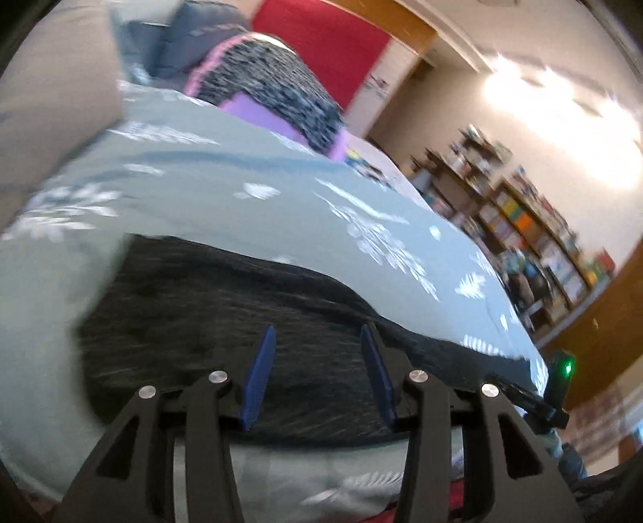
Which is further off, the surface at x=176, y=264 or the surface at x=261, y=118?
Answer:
The surface at x=261, y=118, by depth.
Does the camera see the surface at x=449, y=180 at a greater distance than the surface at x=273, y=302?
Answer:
yes
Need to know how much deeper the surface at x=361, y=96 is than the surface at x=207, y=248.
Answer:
Estimated 2817 millimetres.
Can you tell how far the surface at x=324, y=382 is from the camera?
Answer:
Close to 233 millimetres.
